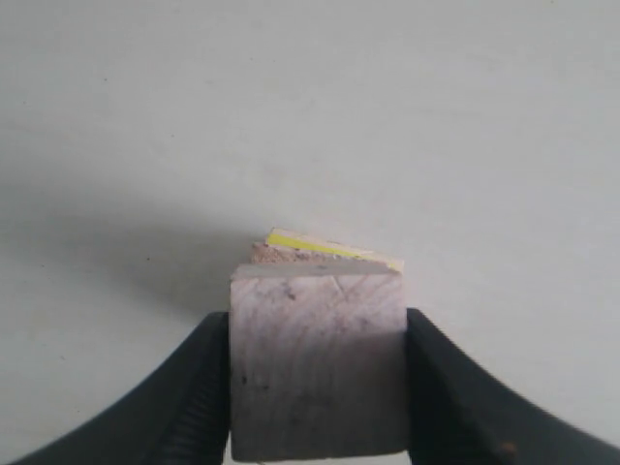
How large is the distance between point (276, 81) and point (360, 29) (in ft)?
0.26

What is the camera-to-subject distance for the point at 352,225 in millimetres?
358

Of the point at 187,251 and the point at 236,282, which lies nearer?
the point at 236,282

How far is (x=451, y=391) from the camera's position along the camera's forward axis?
81 millimetres

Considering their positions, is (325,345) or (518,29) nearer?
(325,345)

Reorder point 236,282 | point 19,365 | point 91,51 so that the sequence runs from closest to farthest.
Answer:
point 236,282
point 19,365
point 91,51

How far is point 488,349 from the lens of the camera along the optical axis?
1.100 ft

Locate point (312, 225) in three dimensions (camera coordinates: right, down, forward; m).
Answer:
(0.003, 0.009, 0.360)

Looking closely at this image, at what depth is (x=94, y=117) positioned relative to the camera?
39.0 centimetres

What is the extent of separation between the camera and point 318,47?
0.39 m

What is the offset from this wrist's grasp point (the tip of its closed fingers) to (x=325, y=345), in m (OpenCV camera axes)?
(0.002, -0.007, -0.024)

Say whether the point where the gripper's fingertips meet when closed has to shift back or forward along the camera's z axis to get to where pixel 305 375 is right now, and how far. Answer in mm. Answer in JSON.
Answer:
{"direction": "back", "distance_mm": 34}

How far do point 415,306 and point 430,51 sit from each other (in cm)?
19.7

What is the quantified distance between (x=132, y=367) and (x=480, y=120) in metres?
0.32

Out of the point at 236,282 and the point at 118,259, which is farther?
the point at 118,259

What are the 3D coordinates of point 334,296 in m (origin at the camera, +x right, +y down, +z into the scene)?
(0.006, 0.019, 0.107)

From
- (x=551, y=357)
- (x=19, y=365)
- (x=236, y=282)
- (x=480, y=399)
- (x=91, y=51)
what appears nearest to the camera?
(x=480, y=399)

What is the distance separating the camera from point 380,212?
0.36 meters

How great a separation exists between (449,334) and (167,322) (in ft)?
0.68

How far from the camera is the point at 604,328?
331 mm

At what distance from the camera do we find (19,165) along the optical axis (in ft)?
1.27

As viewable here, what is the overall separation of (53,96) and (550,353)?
427 millimetres

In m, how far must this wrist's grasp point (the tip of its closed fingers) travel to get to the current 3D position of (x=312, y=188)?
0.25

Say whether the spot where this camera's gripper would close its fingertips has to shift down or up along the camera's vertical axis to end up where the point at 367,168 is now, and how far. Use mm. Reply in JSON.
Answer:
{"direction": "up", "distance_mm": 68}

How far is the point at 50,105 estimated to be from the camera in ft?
1.30

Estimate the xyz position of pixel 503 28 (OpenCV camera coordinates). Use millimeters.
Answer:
(151, -144, 375)

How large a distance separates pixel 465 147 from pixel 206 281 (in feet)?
0.72
